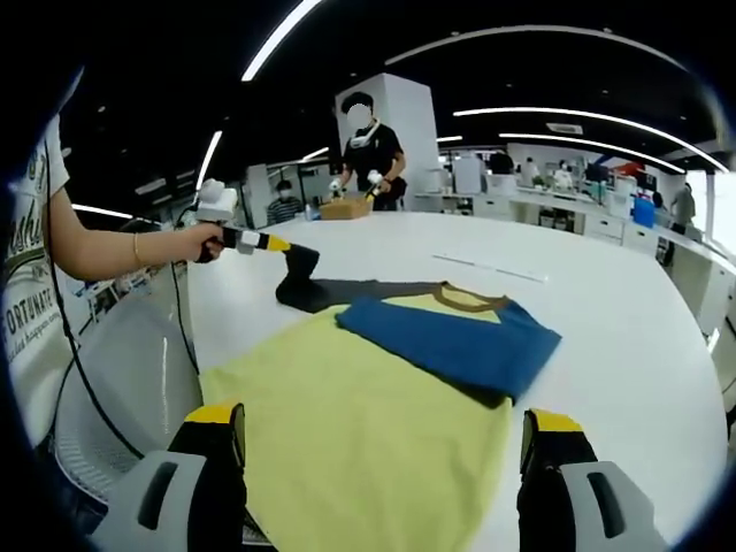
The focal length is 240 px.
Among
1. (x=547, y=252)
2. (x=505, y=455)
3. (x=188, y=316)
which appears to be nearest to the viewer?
(x=505, y=455)

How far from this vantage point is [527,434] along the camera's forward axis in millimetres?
81

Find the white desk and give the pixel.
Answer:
(621, 334)

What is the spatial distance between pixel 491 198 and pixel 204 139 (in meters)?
5.064

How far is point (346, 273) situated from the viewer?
1.887 ft

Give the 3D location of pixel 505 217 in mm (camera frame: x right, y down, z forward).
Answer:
(1276, -792, 2146)

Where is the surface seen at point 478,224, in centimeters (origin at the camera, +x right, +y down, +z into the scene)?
(40.4, -28.9, 90.3)

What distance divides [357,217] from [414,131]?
7.784 ft

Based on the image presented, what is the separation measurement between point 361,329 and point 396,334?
0.163 ft

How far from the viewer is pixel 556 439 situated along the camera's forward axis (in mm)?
62

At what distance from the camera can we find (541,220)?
149.41 inches

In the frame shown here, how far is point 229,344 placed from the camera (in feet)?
1.174

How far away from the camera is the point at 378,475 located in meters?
0.154

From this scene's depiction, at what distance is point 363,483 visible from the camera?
0.149 m

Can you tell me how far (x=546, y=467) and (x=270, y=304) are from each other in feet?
1.670

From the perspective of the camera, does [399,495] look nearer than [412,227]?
Yes

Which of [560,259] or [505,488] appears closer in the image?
[505,488]

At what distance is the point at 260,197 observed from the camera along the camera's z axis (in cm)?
491.6
